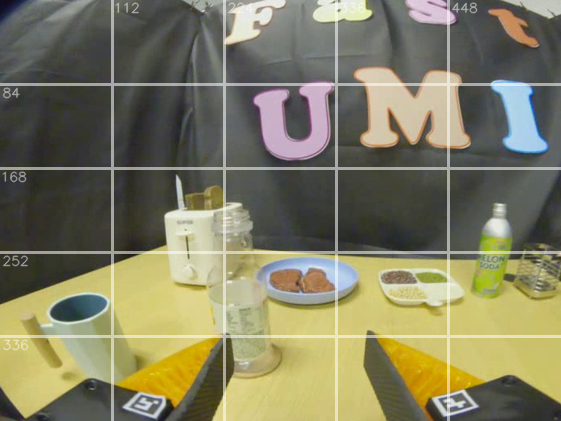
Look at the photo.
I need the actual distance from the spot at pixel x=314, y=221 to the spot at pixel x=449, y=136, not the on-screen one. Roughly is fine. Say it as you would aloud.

fifty-five centimetres

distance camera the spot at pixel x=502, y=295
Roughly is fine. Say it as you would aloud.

thirty-five centimetres

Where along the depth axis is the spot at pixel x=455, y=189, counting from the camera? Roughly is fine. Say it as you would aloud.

sixty-eight centimetres

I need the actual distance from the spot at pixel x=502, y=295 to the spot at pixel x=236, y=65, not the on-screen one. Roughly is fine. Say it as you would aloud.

one hundred twenty-nine centimetres

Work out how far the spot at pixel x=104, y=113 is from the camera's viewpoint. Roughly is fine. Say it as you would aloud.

seventy-three centimetres

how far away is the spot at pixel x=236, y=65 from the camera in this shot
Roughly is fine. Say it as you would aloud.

one hundred two centimetres

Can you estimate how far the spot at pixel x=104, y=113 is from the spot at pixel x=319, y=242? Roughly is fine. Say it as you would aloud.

ninety-three centimetres

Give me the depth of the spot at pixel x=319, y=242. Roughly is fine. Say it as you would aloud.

ninety-one centimetres

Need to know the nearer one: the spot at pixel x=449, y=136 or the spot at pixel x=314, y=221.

the spot at pixel x=449, y=136

